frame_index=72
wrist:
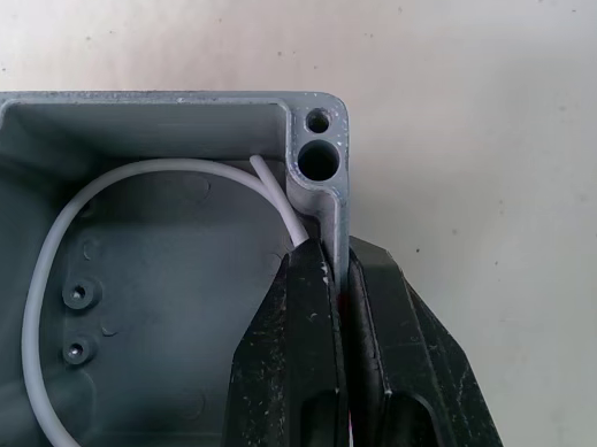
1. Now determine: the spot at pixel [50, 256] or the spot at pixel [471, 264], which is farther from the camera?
spot at pixel [471, 264]
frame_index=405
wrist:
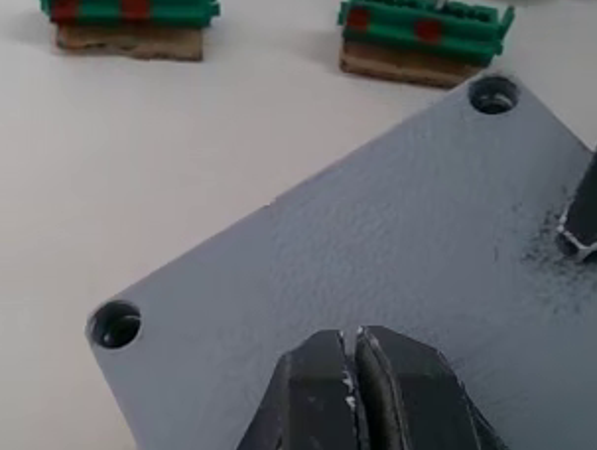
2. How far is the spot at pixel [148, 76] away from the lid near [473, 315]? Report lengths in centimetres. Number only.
13.5
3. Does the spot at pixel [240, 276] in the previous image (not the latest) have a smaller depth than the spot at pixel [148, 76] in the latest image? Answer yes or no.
yes
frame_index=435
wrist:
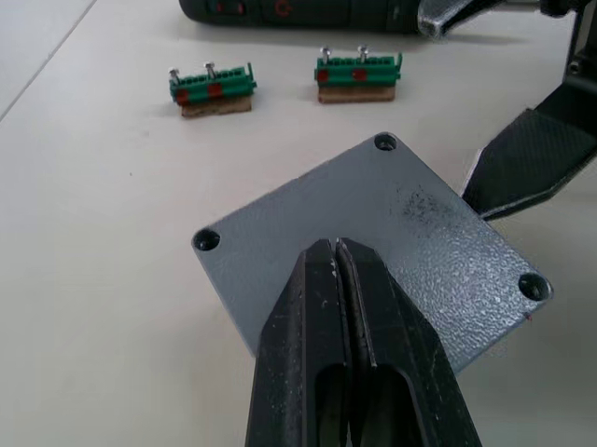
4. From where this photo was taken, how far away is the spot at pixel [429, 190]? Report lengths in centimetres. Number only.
11.4
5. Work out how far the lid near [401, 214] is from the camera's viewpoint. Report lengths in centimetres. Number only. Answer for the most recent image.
11.1
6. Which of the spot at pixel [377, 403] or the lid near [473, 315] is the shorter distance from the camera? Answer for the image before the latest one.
spot at pixel [377, 403]
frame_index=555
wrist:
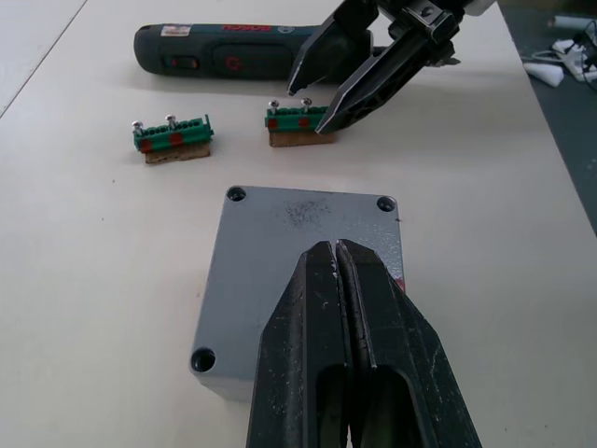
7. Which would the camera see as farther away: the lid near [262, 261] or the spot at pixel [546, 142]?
spot at pixel [546, 142]
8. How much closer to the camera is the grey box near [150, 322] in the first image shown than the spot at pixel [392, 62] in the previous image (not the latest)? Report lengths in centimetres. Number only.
9.2
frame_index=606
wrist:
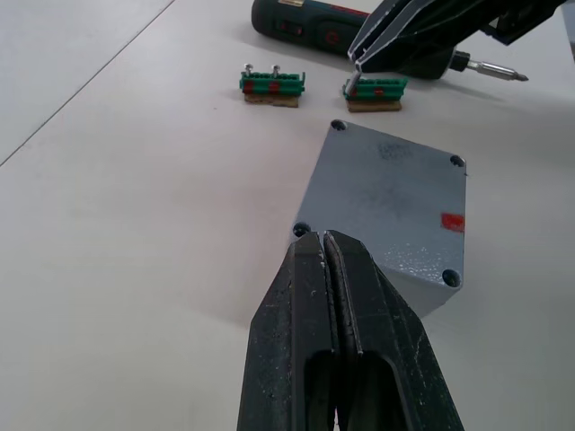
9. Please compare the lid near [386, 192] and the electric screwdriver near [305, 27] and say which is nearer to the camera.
lid
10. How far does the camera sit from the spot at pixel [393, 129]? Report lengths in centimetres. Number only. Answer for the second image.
12.7
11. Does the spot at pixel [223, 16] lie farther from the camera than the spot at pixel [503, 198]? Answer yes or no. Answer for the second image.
yes
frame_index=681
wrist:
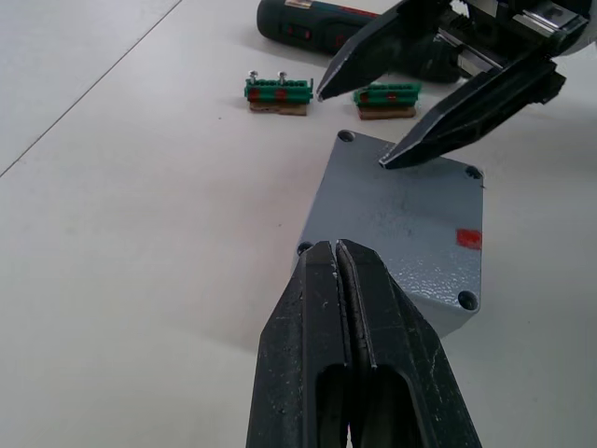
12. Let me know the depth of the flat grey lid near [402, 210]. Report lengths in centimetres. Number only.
14.5
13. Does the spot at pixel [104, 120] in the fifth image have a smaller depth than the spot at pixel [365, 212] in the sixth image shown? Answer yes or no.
no
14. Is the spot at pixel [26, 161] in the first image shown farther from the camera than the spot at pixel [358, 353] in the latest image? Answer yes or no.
yes
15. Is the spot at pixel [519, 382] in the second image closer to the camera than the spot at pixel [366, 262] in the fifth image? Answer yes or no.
no
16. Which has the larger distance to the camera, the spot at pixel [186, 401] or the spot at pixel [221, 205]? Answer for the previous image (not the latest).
spot at pixel [221, 205]
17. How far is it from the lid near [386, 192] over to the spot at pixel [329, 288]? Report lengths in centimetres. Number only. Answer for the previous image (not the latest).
9.5
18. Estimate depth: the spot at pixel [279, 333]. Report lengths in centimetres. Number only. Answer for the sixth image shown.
6.4
